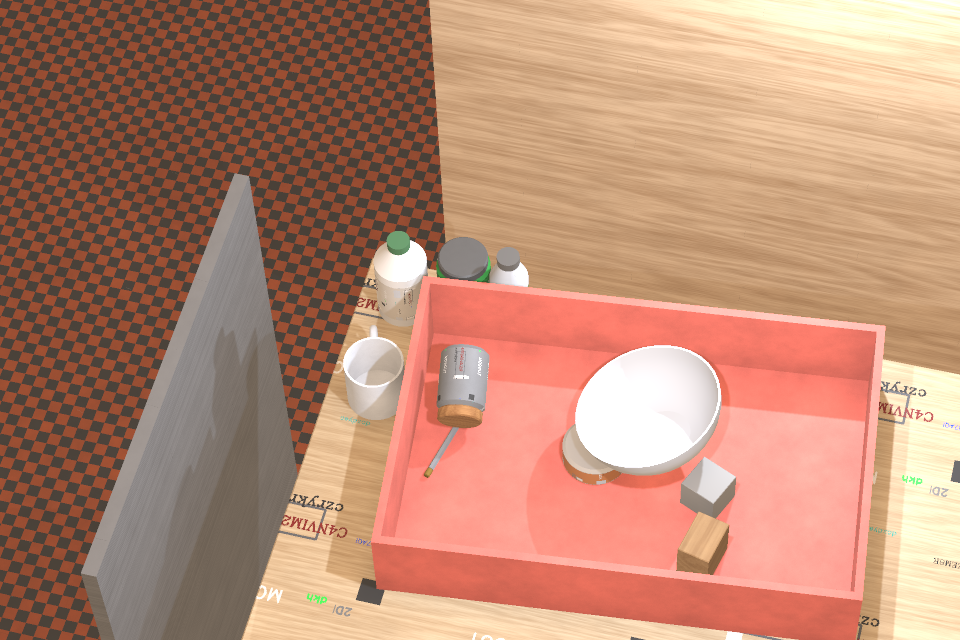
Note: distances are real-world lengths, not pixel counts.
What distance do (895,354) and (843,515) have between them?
793 mm

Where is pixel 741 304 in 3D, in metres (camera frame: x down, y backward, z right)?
(-0.024, -4.287, 0.403)

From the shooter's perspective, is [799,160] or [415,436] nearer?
[415,436]

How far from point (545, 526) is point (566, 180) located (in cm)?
75.8

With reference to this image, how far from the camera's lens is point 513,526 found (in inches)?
139.69

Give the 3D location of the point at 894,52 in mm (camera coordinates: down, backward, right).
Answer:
(-357, -3711, 553)

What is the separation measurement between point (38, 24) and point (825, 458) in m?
2.079

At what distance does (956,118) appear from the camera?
3790 millimetres

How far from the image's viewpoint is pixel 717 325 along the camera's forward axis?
11.811 ft

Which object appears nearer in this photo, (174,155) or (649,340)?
(649,340)

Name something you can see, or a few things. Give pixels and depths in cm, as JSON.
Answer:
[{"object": "block", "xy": [703, 545], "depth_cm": 345.4}, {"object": "bottle", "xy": [399, 278], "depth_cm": 363.8}]

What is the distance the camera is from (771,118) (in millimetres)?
3894

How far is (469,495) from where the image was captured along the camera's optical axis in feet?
11.731

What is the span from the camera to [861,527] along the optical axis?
3399 mm

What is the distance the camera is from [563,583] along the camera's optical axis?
3.421 metres

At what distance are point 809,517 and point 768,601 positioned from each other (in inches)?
7.81

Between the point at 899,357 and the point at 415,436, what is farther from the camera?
the point at 899,357

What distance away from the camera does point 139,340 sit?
469.3 centimetres
